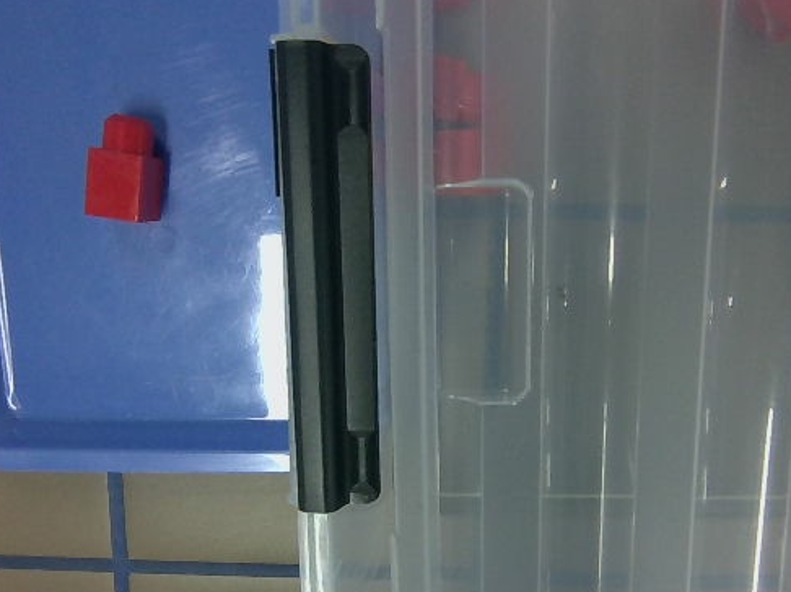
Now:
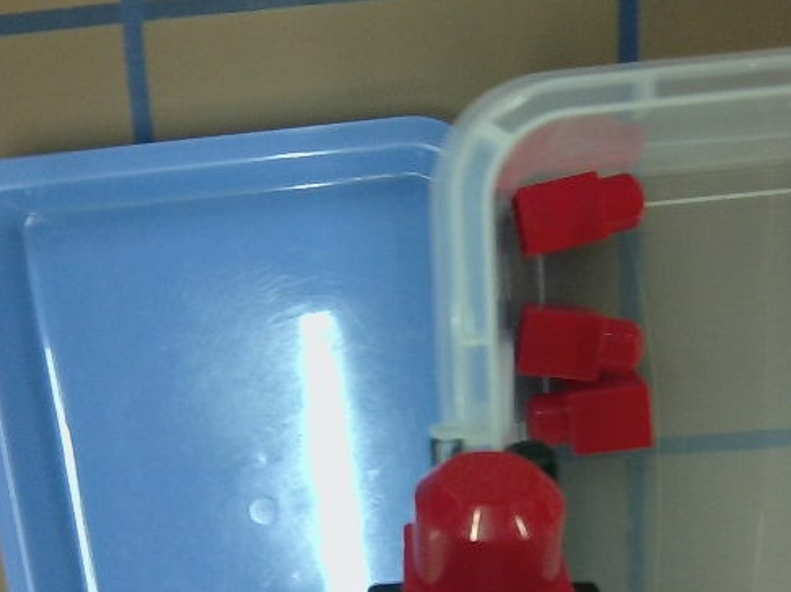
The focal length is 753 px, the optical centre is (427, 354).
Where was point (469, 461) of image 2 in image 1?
moved
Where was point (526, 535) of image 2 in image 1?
moved
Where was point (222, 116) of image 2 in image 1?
out of view
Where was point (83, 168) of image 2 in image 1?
out of view
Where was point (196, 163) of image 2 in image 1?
out of view
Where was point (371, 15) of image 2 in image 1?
out of view
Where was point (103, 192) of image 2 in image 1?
out of view
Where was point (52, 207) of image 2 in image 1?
out of view
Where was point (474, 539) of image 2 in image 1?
out of view
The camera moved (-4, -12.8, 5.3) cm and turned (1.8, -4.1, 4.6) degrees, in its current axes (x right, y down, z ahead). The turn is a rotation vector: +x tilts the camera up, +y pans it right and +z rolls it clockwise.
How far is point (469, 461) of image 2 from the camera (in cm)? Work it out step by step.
Same point in image 1: it moved, so can't triangulate
Estimated depth ≈ 14.6 cm
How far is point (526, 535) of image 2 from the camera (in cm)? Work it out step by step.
Same point in image 1: it moved, so can't triangulate
Estimated depth ≈ 13.2 cm
